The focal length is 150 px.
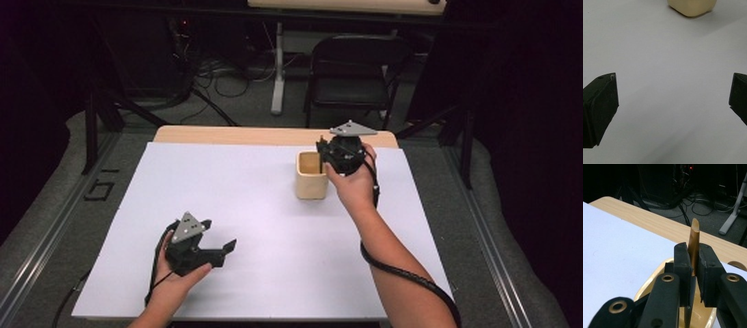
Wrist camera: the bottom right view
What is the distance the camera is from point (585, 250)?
366mm

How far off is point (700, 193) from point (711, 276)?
2.117 meters

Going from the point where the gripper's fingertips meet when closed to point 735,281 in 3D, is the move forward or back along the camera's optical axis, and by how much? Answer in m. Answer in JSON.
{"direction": "back", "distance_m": 0.047}

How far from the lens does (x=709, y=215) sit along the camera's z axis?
1.631 metres

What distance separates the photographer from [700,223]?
153.5 cm

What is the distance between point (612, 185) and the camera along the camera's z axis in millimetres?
1485

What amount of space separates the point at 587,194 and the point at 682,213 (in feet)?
3.048

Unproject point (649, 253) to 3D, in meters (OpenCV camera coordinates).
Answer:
(-0.036, 0.018, 0.352)

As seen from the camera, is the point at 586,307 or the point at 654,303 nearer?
the point at 654,303

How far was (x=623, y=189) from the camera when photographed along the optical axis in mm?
1473

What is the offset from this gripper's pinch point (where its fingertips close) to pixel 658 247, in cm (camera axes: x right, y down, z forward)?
(-3.4, -0.4, 25.6)

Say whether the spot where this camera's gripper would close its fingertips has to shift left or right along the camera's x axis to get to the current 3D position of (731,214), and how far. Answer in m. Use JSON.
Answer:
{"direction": "right", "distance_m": 0.707}

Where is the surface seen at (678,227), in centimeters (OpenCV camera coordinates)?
(4.2, -5.5, 45.4)

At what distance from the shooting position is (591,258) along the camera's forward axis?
0.348 metres

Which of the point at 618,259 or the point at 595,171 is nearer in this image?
the point at 618,259

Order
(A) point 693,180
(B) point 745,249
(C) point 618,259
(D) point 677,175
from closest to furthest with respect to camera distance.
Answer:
1. (C) point 618,259
2. (B) point 745,249
3. (D) point 677,175
4. (A) point 693,180

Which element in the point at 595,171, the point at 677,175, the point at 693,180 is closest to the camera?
the point at 595,171

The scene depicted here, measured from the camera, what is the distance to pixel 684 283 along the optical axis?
0.076m

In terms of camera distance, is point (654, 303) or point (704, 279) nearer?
point (654, 303)

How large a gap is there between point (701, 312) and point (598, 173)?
1436 mm

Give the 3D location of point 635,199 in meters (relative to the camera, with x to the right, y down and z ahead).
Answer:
(-0.291, -0.470, 1.545)

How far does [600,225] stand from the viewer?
43.7 cm

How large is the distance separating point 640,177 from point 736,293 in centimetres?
158.3

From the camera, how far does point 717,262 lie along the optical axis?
0.077 meters

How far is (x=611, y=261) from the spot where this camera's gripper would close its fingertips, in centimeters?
26.6

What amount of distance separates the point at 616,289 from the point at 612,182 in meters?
1.426

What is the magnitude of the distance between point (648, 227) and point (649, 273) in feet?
0.616
